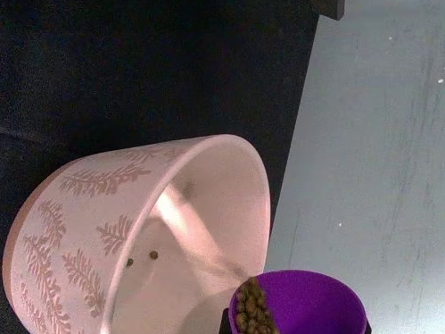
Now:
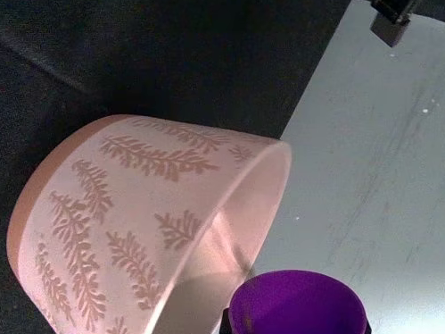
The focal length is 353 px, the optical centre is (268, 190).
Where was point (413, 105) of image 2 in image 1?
[426, 80]
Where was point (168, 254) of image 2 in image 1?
[108, 259]
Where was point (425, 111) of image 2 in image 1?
[441, 81]
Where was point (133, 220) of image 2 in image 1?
[80, 238]
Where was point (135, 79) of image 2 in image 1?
[93, 120]
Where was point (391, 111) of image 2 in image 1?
[405, 92]
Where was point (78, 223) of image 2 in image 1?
[43, 255]
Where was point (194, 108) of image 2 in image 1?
[172, 136]
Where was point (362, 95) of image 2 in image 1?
[371, 85]
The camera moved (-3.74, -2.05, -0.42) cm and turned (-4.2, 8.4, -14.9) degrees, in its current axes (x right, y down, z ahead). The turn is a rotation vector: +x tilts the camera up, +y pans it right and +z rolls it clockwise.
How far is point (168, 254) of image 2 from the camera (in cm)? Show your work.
In image 1: (108, 259)
Lens distortion: small
Corrected for the turn = (108, 259) rotated by (4.2, -8.4, 14.9) degrees = (32, 184)
Disparity in x = 32 − 168 = -136 px
Pixels from centre = 32 − 268 = -236 px
Depth = (focal length × move right − pixels from centre × move ahead) / disparity = (353 × (-3.74) − (-236) × (-0.42)) / (-136) = (-1320.22 − 99.12) / (-136) = -1419.34 / (-136) = 10.4 cm
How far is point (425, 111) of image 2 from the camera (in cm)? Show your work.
In image 1: (441, 81)
Lens distortion: small
Corrected for the turn = (441, 81) rotated by (4.2, -8.4, 14.9) degrees = (408, 100)
Disparity in x = 408 − 425 = -17 px
Pixels from centre = 408 − 268 = 140 px
Depth = (focal length × move right − pixels from centre × move ahead) / disparity = (353 × (-3.74) − 140 × (-0.42)) / (-17) = (-1320.22 − (-58.8)) / (-17) = -1261.42 / (-17) = 74.2 cm
